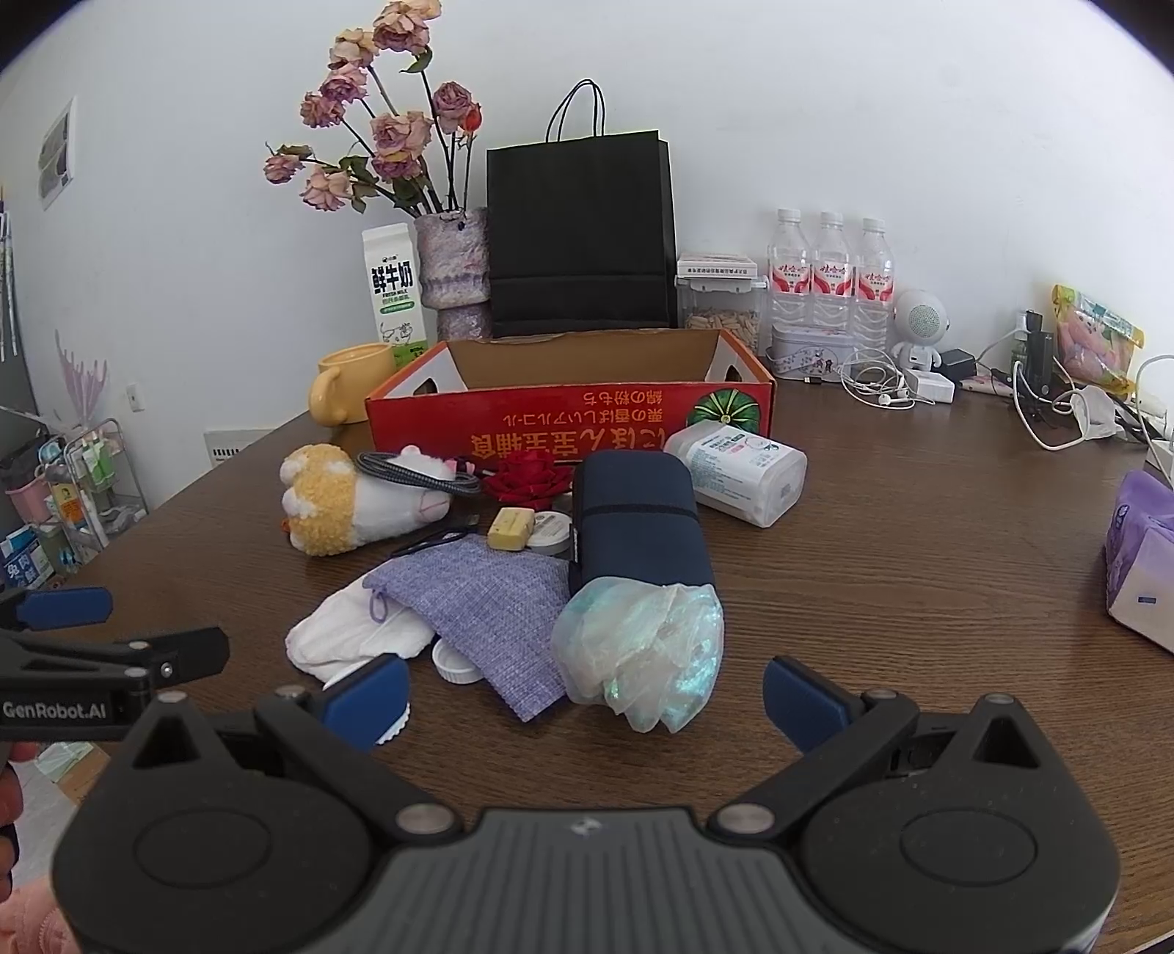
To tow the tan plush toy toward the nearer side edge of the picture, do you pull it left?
Yes.
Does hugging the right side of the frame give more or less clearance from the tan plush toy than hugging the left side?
More.
